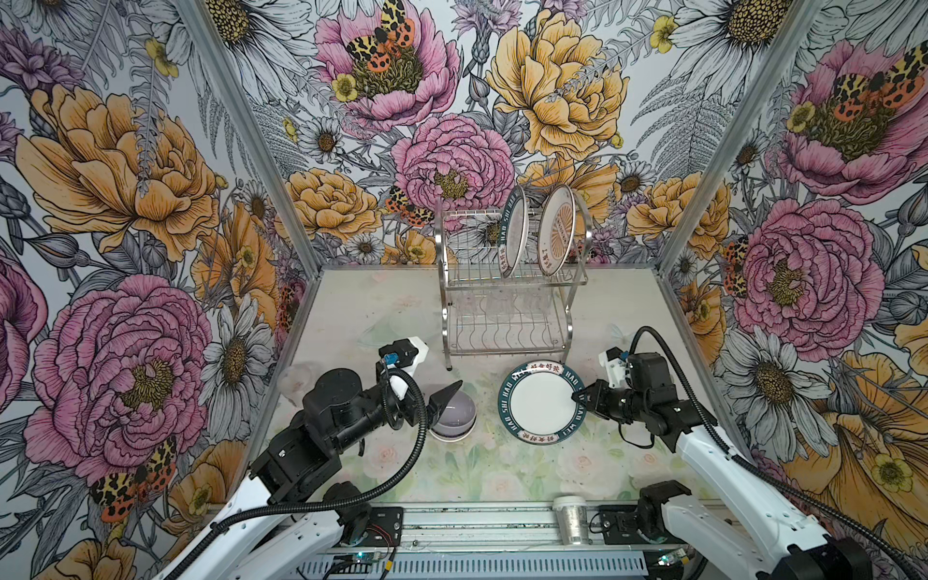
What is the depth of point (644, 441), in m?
0.677
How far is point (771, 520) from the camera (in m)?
0.436
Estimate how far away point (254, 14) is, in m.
0.758
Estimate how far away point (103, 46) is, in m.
0.567
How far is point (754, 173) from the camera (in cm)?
89.1
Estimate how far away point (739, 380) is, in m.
0.932
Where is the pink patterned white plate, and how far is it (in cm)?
(554, 242), 85.8 cm
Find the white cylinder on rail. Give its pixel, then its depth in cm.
(572, 520), 72.2 cm
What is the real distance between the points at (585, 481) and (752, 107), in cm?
95.1
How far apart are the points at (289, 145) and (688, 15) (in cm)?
97.1
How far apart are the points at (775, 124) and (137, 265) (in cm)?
130.8
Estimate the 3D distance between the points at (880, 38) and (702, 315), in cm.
67.6
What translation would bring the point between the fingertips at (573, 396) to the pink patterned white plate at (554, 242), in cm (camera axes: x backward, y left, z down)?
-3.3, 3.5, -34.9
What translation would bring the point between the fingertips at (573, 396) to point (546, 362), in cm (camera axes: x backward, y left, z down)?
-5.7, 5.0, -6.7
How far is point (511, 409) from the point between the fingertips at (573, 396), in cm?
14.4
